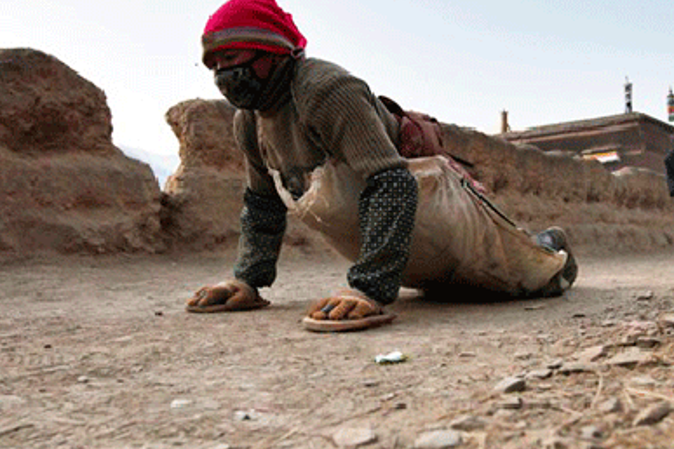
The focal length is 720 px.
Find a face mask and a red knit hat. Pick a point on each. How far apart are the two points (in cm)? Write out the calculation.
Face mask: at (255, 86), depth ≈ 162.9 cm
Red knit hat: at (251, 26), depth ≈ 159.2 cm
Gap in the image plane ≈ 12.2 cm
Depth gap = 162.9 - 159.2 = 3.7 cm
Straight-line distance = √(gap in the image plane² + depth gap²) = √(12.2² + 3.7²) = 12.7 cm
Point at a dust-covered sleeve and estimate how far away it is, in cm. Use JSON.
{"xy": [380, 176], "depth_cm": 161.6}
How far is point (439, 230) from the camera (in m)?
1.785
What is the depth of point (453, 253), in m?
1.842
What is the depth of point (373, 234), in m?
1.610
